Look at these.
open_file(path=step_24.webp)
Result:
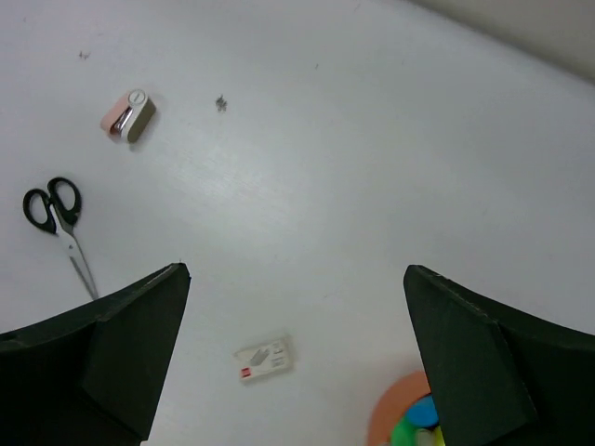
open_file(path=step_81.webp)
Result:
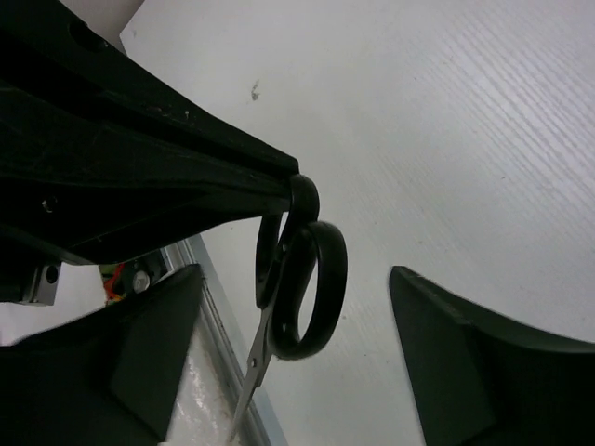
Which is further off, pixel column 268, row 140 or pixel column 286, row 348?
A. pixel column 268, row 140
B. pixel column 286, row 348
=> A.
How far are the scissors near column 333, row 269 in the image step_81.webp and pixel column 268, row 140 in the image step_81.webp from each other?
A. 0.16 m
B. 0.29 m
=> B.
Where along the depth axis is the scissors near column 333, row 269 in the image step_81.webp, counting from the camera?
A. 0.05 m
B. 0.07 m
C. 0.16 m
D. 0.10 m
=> D.
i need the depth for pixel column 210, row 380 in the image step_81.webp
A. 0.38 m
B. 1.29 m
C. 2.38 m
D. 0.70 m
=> A.
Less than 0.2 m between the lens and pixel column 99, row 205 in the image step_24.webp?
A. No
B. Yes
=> A.
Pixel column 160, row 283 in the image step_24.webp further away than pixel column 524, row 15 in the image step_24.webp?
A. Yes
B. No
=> B.
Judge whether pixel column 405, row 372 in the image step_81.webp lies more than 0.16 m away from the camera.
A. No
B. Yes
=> B.
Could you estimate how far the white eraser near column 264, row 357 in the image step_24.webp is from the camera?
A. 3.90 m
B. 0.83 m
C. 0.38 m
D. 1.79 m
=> C.
